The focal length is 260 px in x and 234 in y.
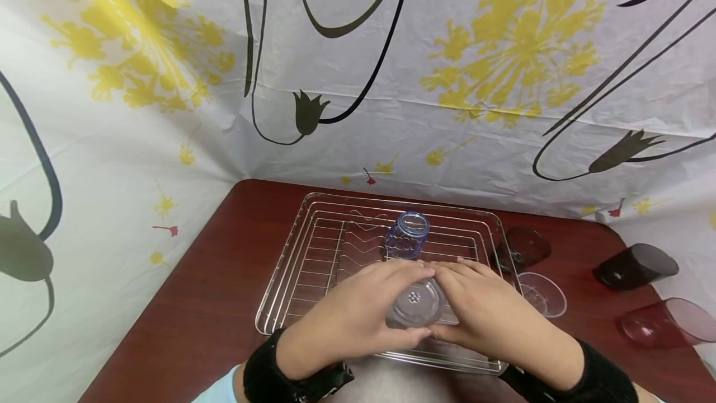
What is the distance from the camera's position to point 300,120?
21.27 inches

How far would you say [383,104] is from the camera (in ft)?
1.594

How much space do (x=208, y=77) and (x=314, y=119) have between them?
7.98 inches

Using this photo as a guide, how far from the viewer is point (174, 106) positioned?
44.6 cm

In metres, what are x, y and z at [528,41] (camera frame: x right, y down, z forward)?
(0.251, -0.257, 0.380)

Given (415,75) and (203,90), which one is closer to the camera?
(415,75)

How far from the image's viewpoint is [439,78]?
434mm

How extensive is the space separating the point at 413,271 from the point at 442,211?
343mm

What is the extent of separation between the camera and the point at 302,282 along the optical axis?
53.1 cm

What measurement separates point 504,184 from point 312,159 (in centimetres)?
45.4

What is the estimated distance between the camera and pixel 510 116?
47.2 cm

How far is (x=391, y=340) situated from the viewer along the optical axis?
26.6cm

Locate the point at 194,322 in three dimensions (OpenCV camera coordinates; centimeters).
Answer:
(-28.7, 23.9, 46.6)

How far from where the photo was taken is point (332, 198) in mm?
604

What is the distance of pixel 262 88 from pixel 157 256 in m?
0.411

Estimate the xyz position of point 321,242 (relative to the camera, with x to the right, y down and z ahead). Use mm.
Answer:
(-79, 105, 604)

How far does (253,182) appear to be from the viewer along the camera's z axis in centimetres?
78.0

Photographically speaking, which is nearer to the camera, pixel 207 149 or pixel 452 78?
pixel 452 78

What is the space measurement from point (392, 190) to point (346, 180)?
0.405 ft

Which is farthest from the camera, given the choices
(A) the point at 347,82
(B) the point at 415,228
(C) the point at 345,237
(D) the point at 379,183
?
(D) the point at 379,183

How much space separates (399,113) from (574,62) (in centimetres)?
27.1

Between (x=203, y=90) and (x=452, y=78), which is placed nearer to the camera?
(x=452, y=78)

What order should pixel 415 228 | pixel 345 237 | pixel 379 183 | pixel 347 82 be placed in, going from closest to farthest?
pixel 347 82, pixel 415 228, pixel 345 237, pixel 379 183
